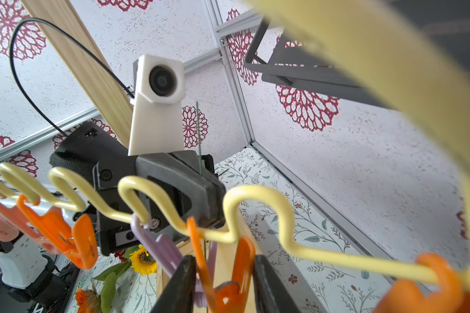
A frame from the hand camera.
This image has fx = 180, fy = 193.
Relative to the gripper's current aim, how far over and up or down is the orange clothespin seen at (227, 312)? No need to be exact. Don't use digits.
right by one millimetre and down by twelve millimetres
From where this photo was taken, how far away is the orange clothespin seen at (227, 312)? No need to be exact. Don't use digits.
eighty-eight millimetres
